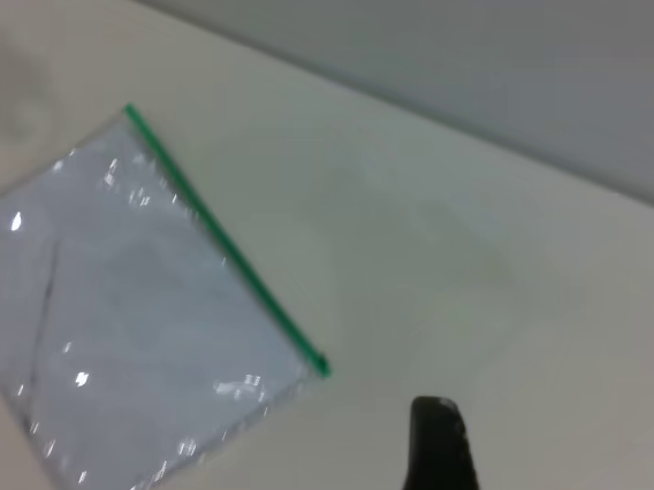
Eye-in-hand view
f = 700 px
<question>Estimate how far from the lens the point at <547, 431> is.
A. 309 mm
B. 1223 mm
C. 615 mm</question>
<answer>C</answer>
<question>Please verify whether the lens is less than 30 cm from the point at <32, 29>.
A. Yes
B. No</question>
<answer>B</answer>
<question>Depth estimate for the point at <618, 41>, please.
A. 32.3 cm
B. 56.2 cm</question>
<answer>B</answer>
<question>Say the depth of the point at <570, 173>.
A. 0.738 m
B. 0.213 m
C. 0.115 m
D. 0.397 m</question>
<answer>A</answer>
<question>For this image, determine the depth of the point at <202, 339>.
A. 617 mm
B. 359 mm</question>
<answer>A</answer>
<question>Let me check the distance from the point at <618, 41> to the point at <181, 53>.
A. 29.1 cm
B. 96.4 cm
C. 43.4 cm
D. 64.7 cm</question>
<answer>C</answer>
